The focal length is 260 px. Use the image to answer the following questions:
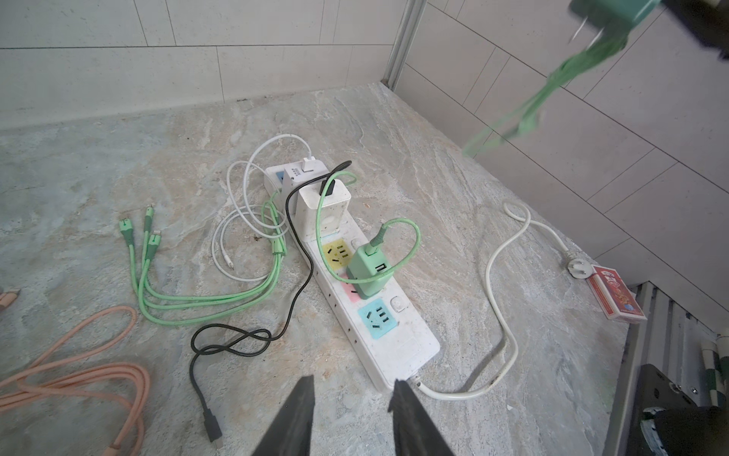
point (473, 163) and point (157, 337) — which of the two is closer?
point (157, 337)

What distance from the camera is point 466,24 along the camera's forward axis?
0.564m

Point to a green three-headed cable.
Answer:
(153, 244)

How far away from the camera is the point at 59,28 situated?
31.1cm

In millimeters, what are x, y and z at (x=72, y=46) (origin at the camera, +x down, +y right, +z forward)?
(-237, -359, 327)

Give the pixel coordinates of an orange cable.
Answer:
[79,355]

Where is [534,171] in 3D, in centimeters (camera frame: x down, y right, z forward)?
(-15.0, 41.6, 57.9)

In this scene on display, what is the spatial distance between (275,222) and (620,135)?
24.59 inches

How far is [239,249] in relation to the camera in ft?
1.021

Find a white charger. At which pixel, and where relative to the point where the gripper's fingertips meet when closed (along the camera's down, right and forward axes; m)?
(327, 211), offset (-0.082, -0.027, 0.183)

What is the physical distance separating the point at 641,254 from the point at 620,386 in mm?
298

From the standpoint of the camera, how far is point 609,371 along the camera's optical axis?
359 mm

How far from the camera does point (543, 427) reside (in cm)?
29.0

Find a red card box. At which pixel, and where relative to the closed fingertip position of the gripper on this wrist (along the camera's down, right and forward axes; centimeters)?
(615, 292), offset (2.8, 44.9, 33.6)

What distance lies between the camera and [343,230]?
13.00 inches

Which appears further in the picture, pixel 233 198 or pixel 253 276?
pixel 233 198

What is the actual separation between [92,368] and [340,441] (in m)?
0.217

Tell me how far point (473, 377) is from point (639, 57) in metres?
0.550

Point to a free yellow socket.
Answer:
[335,253]

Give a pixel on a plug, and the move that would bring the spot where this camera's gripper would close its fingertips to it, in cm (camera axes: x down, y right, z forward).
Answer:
(580, 270), offset (-0.5, 40.1, 35.0)

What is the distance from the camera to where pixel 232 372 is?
0.240m

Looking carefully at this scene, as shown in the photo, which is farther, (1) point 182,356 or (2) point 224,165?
(2) point 224,165

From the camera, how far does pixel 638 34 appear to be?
406 mm
